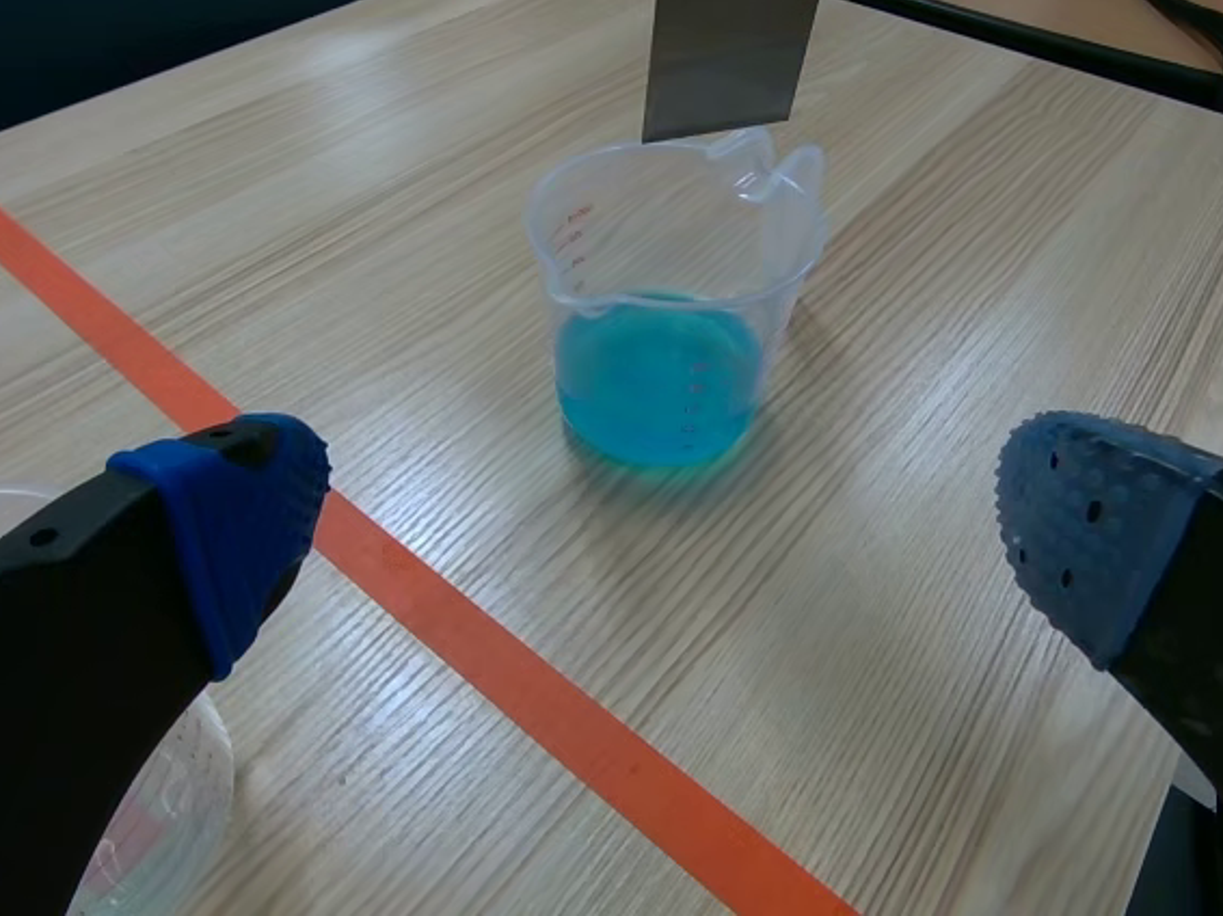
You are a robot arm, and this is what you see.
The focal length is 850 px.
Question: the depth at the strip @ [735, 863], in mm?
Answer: roughly 222 millimeters

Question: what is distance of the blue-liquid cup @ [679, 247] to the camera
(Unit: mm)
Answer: roughly 326 millimeters

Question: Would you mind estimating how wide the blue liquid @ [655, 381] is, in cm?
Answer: roughly 6.9 centimeters

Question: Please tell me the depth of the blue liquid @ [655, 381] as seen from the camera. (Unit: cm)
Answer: roughly 28.1 centimeters

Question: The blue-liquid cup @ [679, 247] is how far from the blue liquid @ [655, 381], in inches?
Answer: roughly 2.8 inches

